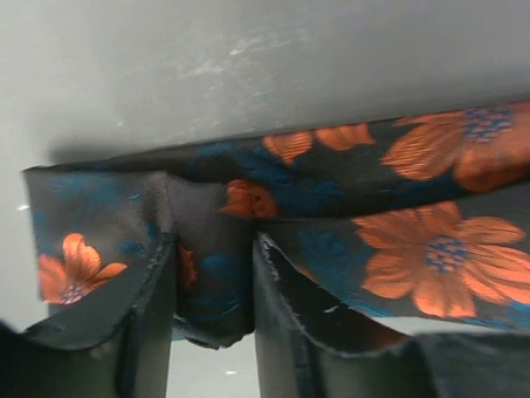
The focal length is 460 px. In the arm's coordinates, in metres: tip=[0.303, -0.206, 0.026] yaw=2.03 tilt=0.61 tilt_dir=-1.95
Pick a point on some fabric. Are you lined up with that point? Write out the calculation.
Fabric: at (435, 215)
Going straight down, the gripper lands at: (212, 243)
Error right in the picture ≈ 0.062 m
Error up in the picture ≈ 0.025 m
Picture right, in the arm's axes = (cos(yaw), sin(yaw)) = (cos(2.03), sin(2.03)) = (-0.443, 0.896)
Picture up, in the arm's axes = (-sin(yaw), cos(yaw)) = (-0.896, -0.443)
Move = error right · picture right + error up · picture up = 0.062 · (-0.443, 0.896) + 0.025 · (-0.896, -0.443) = (-0.050, 0.044) m
Target = tip + move = (0.303, -0.206) + (-0.050, 0.044) = (0.253, -0.162) m
Length of the move = √((-0.050)² + 0.044²) = 0.067 m
Lined up (within 0.02 m)? 0.067 ≥ 0.02, so no
